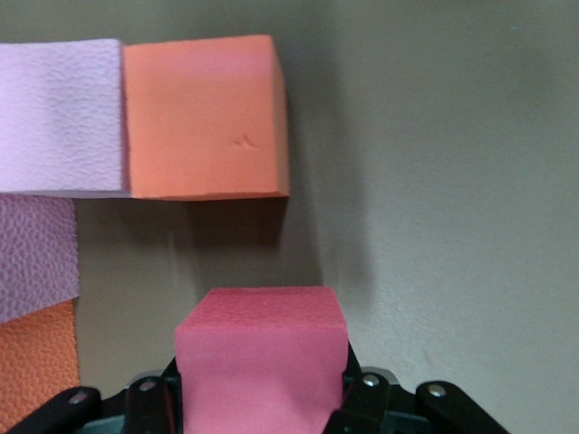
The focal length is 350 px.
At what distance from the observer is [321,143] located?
191 millimetres

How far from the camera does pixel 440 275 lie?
18.6 centimetres

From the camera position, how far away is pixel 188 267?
0.647 feet

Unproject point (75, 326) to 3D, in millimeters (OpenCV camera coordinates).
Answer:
(-128, 64, 205)

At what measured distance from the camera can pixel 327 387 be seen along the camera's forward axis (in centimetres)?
11.9

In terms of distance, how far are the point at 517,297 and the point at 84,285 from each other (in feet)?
0.792

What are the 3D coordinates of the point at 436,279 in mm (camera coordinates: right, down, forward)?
(77, 33, 186)

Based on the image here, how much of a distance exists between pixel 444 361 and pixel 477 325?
0.084ft

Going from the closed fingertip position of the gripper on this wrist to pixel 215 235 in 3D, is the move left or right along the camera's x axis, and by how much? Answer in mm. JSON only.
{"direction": "left", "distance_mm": 32}

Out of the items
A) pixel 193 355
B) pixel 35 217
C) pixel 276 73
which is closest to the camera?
pixel 193 355

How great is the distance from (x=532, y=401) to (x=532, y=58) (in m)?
0.181

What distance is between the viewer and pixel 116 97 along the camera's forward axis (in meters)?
0.136

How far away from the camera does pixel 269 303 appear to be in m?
0.147

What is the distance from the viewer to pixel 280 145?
0.152 metres

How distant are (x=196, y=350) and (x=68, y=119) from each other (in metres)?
0.103

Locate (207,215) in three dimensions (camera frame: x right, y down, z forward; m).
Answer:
(-0.047, -0.002, 0.196)

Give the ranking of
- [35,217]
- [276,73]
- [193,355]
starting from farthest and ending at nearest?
1. [35,217]
2. [276,73]
3. [193,355]

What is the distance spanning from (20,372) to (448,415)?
0.195m

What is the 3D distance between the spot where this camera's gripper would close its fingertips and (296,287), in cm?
3.2

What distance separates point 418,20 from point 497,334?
17.3cm

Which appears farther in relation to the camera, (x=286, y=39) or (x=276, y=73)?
(x=286, y=39)

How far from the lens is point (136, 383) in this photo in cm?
11.4

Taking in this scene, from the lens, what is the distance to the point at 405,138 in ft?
0.613

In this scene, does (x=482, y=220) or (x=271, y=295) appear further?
(x=482, y=220)

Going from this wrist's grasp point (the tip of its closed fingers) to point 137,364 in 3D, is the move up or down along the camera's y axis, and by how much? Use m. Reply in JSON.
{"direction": "down", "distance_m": 0.025}

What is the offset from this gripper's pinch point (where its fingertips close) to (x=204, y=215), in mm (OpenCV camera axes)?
(-38, -61, 32)

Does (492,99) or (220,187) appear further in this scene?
(492,99)
